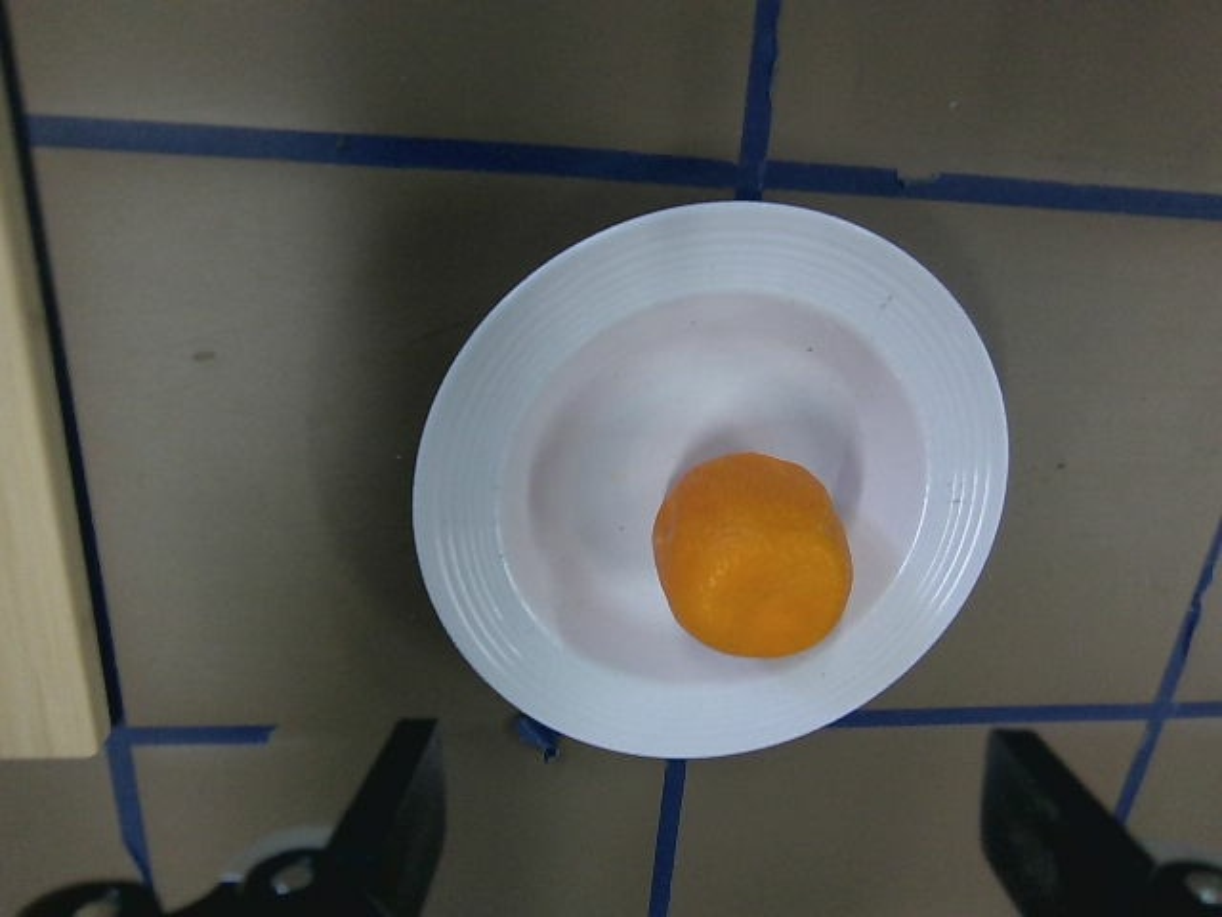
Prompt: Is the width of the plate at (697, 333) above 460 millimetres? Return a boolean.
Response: False

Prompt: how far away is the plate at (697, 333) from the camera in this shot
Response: 315 millimetres.

